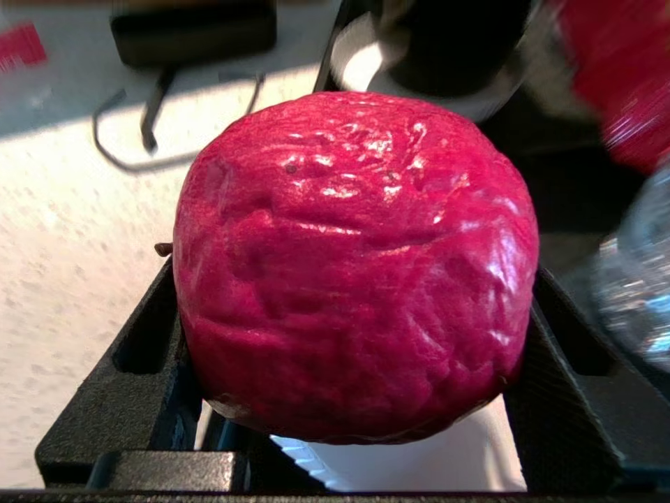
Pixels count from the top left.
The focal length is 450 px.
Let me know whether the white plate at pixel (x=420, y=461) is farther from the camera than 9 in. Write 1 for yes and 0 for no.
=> 0
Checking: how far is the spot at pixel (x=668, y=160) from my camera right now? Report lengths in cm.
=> Roughly 15.7 cm from the viewpoint.
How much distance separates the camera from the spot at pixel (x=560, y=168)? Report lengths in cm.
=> 23.2 cm from the camera.
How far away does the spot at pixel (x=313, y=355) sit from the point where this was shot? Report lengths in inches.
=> Looks like 2.7 in.
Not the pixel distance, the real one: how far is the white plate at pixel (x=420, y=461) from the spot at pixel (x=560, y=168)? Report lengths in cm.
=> My estimate is 16.2 cm.
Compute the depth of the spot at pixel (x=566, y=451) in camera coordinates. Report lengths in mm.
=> Approximately 77 mm.
